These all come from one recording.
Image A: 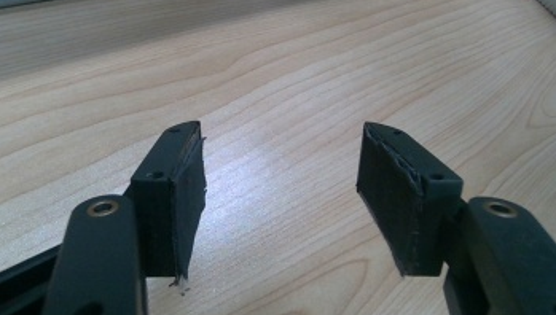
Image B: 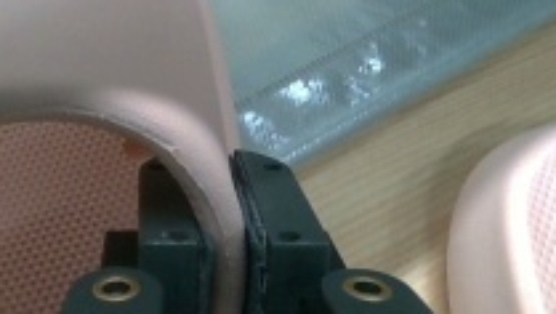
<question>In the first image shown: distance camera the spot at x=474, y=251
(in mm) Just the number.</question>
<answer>67</answer>
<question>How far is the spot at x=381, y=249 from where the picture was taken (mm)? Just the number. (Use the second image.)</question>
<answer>171</answer>
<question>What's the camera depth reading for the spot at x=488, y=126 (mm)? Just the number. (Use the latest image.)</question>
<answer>201</answer>
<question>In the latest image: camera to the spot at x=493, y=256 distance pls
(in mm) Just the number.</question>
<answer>149</answer>
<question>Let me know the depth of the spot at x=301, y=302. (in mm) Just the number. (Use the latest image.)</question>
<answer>84</answer>
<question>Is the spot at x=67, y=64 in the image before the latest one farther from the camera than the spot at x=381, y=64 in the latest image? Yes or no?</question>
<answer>no</answer>
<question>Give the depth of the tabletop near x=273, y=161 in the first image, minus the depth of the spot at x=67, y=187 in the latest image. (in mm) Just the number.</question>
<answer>23</answer>
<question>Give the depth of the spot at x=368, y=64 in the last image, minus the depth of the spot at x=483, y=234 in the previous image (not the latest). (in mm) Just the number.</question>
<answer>137</answer>
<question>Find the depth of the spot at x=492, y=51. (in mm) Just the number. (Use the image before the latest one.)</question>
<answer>292</answer>
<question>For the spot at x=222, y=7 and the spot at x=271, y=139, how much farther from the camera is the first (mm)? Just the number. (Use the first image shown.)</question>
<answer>37</answer>
